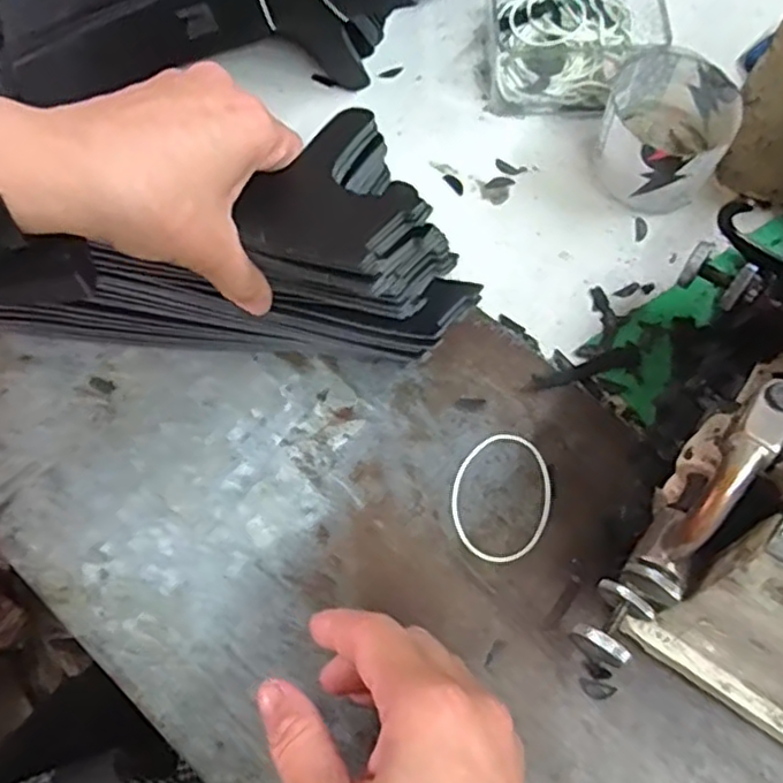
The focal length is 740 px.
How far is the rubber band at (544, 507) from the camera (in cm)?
35.6
